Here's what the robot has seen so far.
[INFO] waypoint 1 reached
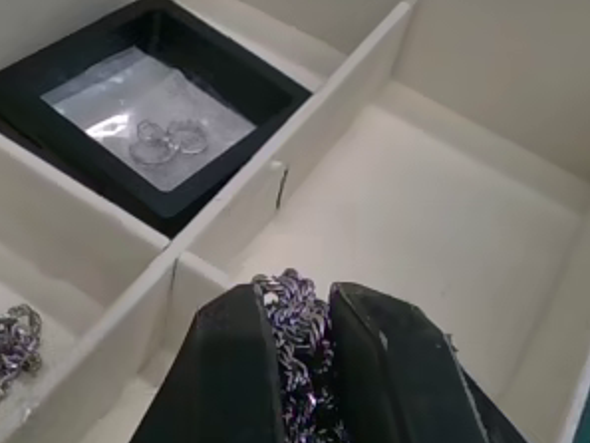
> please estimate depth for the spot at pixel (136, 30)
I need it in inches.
9.4 inches.
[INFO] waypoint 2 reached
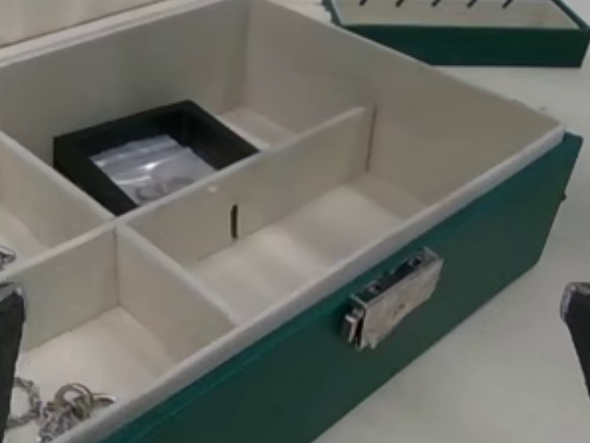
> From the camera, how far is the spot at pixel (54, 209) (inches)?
10.6 inches.
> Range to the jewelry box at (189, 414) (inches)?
6.6 inches.
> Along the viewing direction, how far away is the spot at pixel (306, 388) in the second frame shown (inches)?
8.2 inches.
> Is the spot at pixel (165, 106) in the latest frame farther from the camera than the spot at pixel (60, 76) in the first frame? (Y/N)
Y.
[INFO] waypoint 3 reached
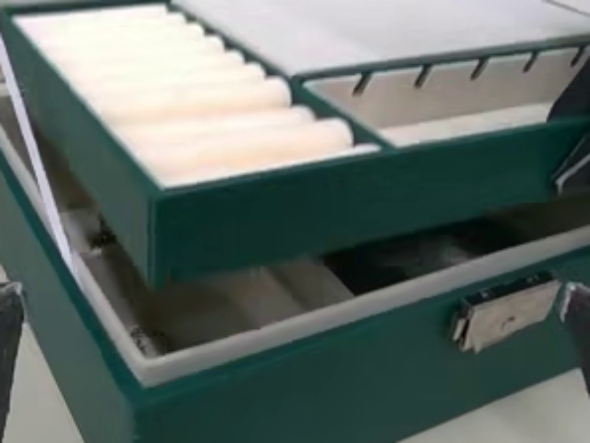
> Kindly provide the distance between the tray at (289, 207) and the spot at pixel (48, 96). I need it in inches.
3.2 inches.
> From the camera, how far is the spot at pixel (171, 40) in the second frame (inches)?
13.2 inches.
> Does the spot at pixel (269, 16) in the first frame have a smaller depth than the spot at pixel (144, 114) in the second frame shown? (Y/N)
Y.
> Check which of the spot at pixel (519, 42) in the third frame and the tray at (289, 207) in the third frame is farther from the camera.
The spot at pixel (519, 42) in the third frame.
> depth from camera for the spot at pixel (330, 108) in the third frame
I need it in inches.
8.5 inches.
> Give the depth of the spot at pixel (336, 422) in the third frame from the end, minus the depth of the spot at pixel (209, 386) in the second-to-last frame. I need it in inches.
-3.4 inches.
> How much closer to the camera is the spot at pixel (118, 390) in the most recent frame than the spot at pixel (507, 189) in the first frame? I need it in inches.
3.2 inches.
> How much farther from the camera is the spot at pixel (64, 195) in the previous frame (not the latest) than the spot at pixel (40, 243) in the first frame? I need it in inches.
3.1 inches.
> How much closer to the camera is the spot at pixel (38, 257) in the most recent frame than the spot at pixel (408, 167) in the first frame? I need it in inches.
1.6 inches.
